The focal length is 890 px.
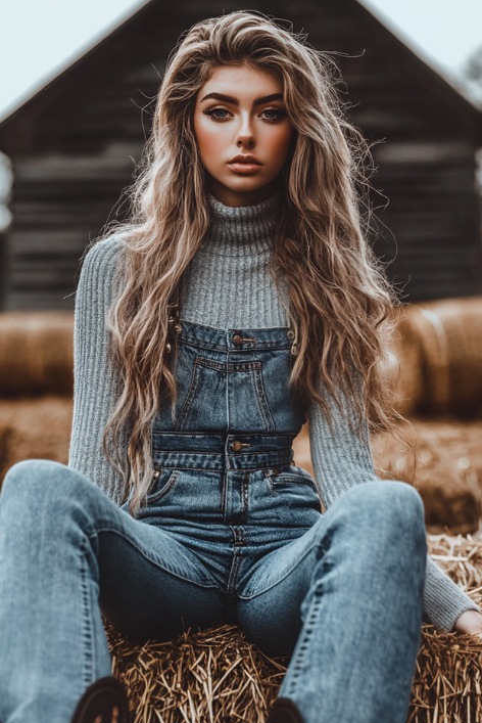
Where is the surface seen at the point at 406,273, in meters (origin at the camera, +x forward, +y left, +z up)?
(7.55, -1.41, 0.75)

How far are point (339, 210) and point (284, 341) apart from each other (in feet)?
1.28

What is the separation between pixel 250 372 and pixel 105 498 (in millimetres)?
512

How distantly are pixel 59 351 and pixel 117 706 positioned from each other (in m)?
5.58

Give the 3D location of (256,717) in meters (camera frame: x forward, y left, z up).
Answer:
(1.69, -0.03, -0.68)

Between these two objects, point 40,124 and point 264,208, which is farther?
point 40,124

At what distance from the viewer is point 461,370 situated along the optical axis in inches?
208

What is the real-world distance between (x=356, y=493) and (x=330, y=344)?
1.78 ft

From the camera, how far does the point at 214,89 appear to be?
1.99 meters

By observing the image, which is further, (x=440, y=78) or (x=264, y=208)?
(x=440, y=78)

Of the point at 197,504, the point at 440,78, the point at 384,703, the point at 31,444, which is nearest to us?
the point at 384,703

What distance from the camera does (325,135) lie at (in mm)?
2075

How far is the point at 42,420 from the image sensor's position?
514 cm

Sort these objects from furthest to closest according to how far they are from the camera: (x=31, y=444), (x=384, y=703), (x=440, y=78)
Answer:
(x=440, y=78) → (x=31, y=444) → (x=384, y=703)

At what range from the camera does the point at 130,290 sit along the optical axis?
1.98 m

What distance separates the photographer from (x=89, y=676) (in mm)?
1363

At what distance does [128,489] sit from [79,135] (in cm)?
621

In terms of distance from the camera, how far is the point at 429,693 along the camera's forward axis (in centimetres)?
175

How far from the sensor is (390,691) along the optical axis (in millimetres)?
1376

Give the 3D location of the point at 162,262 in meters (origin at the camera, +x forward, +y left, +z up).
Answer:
(2.02, 0.18, 0.23)

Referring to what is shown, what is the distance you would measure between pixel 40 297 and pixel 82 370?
20.1 ft

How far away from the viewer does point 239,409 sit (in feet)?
6.28
